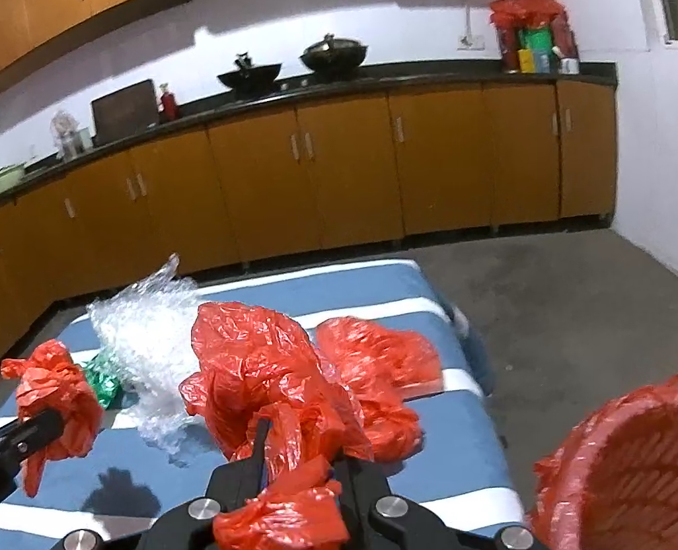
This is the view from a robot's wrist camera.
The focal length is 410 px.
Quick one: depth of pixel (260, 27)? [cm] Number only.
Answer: 186.6
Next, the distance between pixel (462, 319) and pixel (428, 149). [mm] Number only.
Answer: 1178
